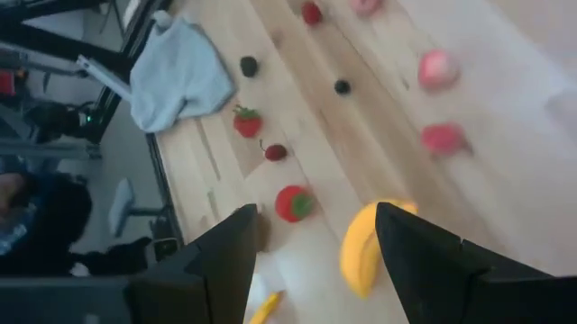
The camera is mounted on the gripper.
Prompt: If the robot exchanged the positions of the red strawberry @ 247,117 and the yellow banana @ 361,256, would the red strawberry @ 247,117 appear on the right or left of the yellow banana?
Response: right

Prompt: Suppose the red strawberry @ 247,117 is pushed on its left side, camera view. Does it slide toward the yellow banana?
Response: yes

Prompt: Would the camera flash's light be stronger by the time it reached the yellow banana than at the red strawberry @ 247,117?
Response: yes

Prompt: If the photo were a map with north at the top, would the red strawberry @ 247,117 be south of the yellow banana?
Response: no

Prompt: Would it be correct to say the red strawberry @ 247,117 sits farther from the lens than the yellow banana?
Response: yes

